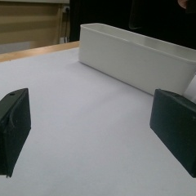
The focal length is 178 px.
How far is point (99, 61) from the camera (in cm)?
43.3
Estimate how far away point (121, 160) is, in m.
0.227
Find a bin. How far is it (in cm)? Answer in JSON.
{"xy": [140, 61], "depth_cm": 36.7}
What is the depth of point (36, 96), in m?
0.325
